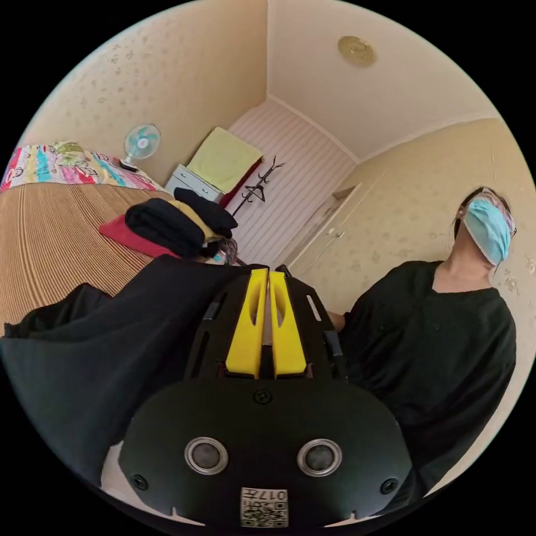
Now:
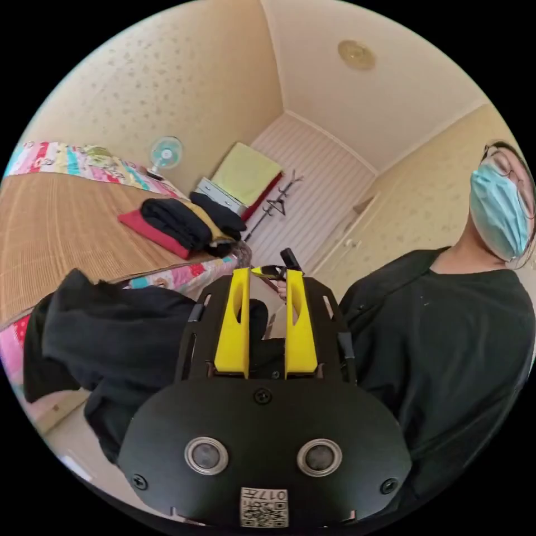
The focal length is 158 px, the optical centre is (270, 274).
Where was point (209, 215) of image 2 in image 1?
[199, 215]
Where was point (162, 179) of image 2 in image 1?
[136, 170]
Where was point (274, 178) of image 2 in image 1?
[254, 164]
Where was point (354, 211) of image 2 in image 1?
[334, 197]
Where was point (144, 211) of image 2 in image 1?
[131, 220]
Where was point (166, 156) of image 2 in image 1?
[141, 145]
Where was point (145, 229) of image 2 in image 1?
[134, 240]
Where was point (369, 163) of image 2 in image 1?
[350, 150]
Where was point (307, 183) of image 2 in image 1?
[288, 168]
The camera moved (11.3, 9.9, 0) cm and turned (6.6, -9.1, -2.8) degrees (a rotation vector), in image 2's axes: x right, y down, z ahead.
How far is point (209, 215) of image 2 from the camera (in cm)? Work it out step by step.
In image 1: (199, 215)
Lens distortion: too large to triangulate
Estimated depth ≈ 84.5 cm
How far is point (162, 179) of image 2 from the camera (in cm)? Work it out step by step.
In image 1: (136, 170)
Lens distortion: too large to triangulate
Estimated depth ≈ 130.8 cm
